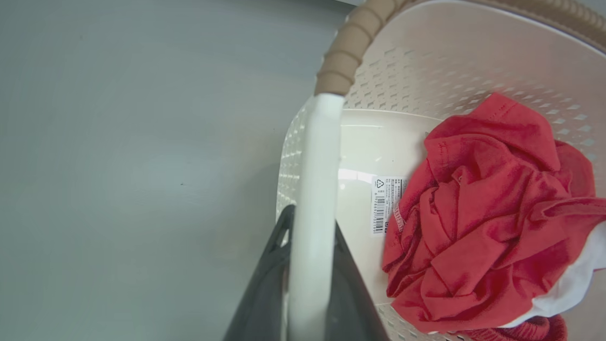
In image terms, the vertical direction the basket seen at 444,60 must move to reach the garment seen at 499,212 is down.
To sit at the horizontal centre of the frame, the basket seen at 444,60 should move left.
